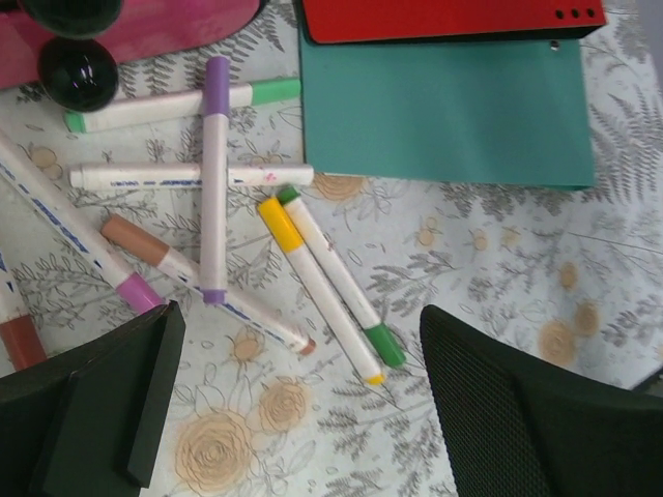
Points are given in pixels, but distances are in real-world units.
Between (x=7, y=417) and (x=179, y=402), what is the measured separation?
0.544ft

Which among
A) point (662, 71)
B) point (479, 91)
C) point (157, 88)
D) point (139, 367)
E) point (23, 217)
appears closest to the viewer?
point (139, 367)

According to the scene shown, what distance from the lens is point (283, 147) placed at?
10.03 inches

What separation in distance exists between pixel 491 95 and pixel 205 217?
0.745 feet

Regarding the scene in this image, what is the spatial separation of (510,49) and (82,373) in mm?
351

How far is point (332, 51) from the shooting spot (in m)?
0.27

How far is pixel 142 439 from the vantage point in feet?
0.36

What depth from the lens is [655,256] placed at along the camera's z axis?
0.41 m

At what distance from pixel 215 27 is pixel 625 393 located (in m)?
0.22

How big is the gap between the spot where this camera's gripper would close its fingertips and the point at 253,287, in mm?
95

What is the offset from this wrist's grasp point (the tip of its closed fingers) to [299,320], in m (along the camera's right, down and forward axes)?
(-0.007, 0.020, 0.100)

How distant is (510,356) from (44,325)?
0.630 ft

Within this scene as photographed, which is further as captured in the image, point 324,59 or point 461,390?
point 324,59

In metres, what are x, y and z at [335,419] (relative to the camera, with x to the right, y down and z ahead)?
(0.002, 0.098, 0.253)

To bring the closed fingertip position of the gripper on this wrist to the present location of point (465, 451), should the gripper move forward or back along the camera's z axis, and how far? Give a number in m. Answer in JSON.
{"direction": "back", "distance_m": 0.042}

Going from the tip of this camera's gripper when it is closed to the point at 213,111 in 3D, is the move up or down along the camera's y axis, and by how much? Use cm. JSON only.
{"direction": "up", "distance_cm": 8.8}

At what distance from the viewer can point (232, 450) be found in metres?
0.22

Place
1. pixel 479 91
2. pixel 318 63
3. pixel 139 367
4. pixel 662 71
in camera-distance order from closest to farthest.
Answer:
pixel 139 367
pixel 318 63
pixel 479 91
pixel 662 71

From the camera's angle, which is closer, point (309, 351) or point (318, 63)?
point (309, 351)

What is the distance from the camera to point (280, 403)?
0.782 ft

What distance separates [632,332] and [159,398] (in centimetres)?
40.2

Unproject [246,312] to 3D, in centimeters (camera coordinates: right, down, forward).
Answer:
(-4.4, 3.2, 22.4)

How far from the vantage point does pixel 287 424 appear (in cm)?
23.9

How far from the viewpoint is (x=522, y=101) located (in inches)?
13.14

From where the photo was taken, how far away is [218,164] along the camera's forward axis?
8.39 inches

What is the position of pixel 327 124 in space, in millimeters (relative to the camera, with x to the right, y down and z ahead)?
(-3, -73, 265)
